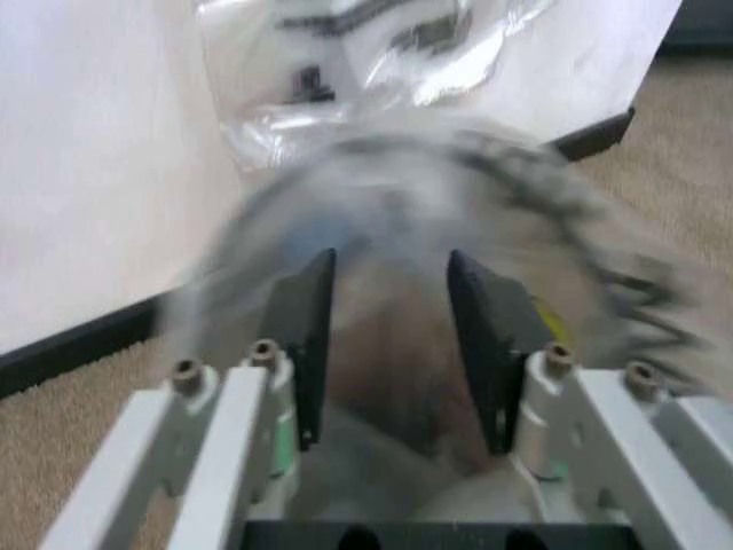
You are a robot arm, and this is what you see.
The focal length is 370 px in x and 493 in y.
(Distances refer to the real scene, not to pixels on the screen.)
Prompt: How far would I have to move to get from the point at (62, 194) to the point at (710, 256) in a straight line?
Response: 33 inches

Prompt: How far would I have to move to get from the point at (113, 328) to the point at (80, 290) in a straight line?
Response: 2 inches

Prompt: How far would I have to move to get from the point at (119, 257) to the point at (65, 342) in a straight line?
Response: 4 inches

